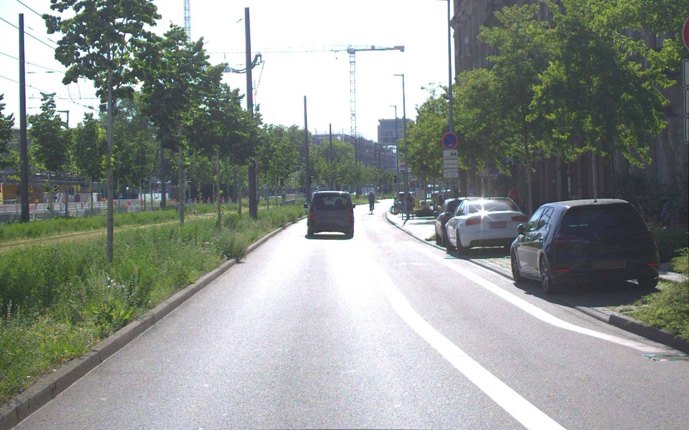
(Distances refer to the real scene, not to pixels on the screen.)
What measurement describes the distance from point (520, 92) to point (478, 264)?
1274 cm

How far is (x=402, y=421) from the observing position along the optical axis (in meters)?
8.46

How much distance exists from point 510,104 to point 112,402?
103 ft

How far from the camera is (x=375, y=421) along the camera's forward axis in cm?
856

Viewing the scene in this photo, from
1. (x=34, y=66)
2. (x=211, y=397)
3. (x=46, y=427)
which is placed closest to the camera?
(x=46, y=427)

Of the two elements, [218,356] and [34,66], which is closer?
[218,356]

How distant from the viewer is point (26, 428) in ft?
26.5

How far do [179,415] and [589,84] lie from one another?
72.4 ft

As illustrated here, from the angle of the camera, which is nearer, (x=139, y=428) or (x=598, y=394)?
(x=139, y=428)

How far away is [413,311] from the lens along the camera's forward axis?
16.5 meters

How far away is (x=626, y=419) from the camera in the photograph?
28.2 feet

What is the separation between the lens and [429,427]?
27.4ft

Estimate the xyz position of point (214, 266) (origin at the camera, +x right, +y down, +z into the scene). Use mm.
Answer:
(-2531, 1087, 24291)

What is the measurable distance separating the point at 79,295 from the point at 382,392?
6.12 meters

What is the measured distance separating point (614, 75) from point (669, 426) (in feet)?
70.0

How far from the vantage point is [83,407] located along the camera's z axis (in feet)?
29.1

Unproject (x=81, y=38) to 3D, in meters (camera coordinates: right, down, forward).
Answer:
(-4.04, -2.66, 19.08)

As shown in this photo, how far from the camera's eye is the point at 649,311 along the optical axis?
47.8ft

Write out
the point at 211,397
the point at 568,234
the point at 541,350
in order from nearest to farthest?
the point at 211,397, the point at 541,350, the point at 568,234

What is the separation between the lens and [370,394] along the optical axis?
9607mm

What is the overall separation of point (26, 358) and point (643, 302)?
10226 millimetres

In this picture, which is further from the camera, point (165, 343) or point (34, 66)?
point (34, 66)

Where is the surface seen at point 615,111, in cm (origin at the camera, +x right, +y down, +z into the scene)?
(624, -224, 2812)
